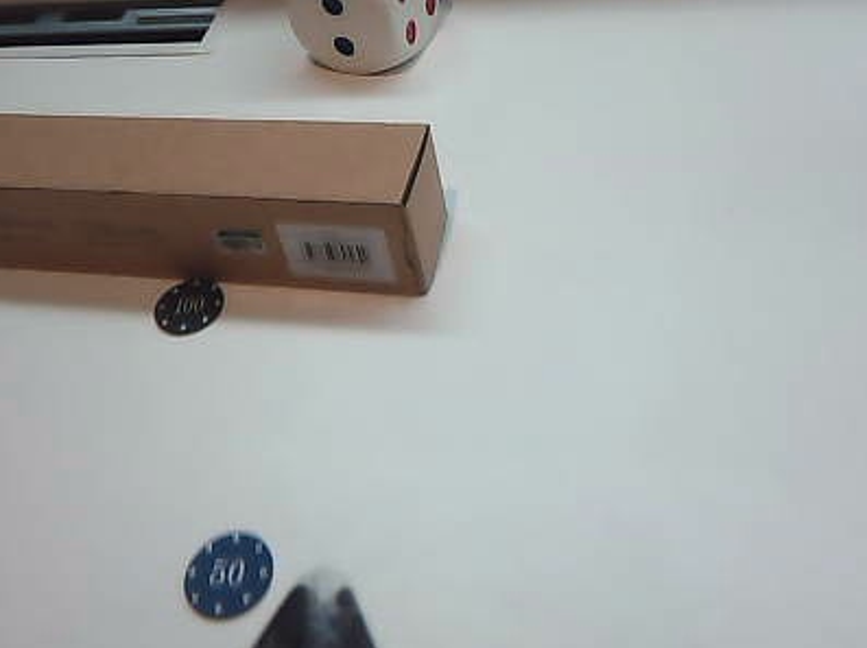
Should the end effector go left or right so it's aligned with the rectangular box near (243, 201)? -> left
Which side of the fingers is the blue chip near (230, 577) on, and how far over (mm)? Count right as positive. -> -75
how far forward along the gripper's pointing direction is the blue chip near (230, 577) relative to the finger tips
(in mm) -> 218
Along the gripper's forward direction, how far do the fingertips have left to the rectangular box near (243, 201) (mm)? -> 374
